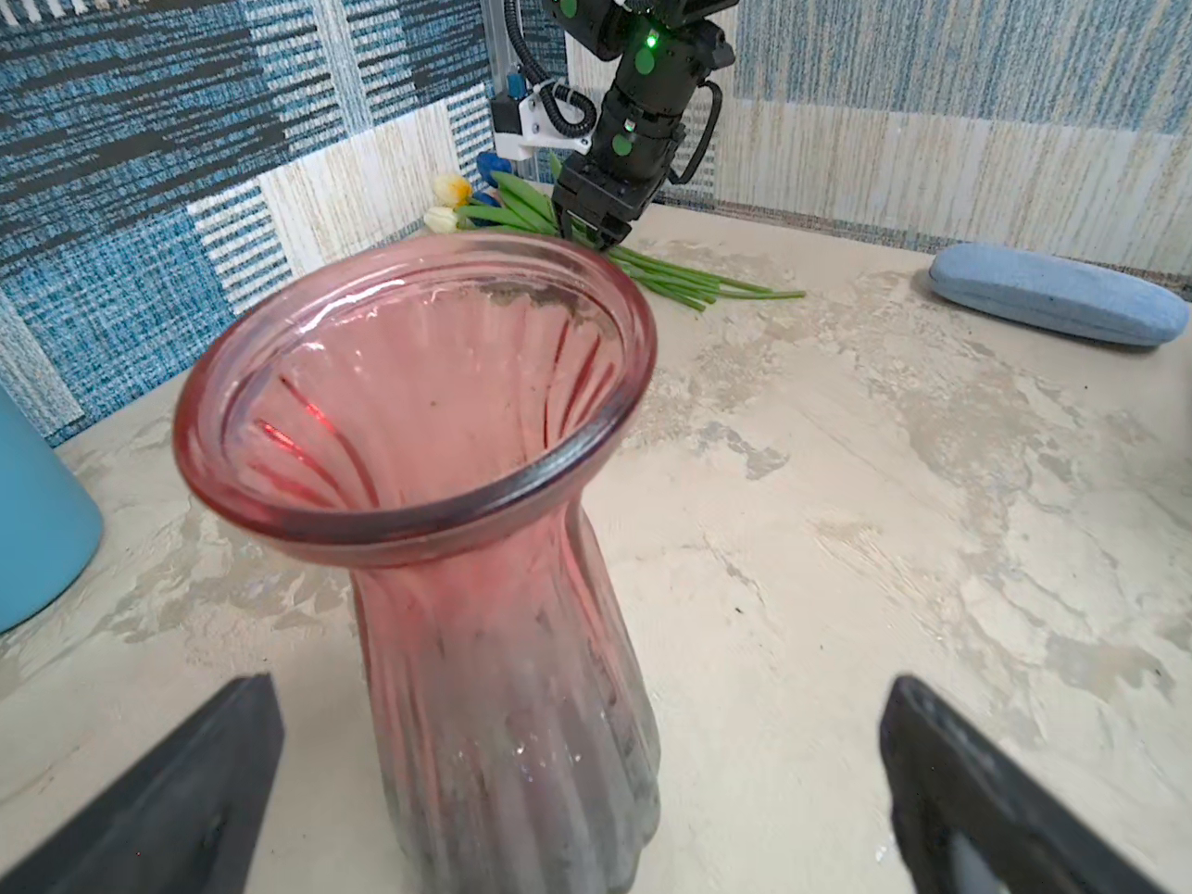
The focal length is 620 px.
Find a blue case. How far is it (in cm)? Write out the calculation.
Position in the image: (1061, 295)
Endpoints: (1050, 330), (1068, 259)
Size in the image = sqrt((1068 - 1050)^2 + (330 - 259)^2) = 73 px
True size ≈ 5.4 cm
Distance from the camera = focal length * true size / size in the image = 620 * 5.4 / 73 = 45.9 cm
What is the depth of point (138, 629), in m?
0.34
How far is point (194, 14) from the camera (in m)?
0.52
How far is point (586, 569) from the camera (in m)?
0.17
